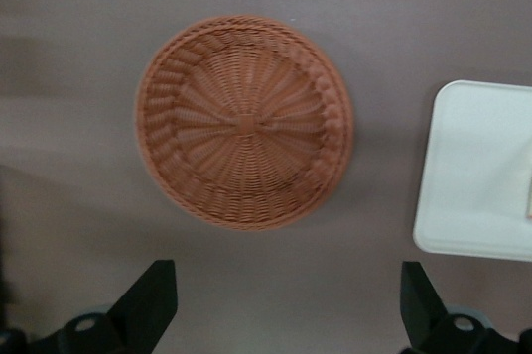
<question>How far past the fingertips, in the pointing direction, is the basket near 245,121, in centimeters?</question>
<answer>about 40 centimeters</answer>
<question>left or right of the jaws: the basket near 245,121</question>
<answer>left</answer>
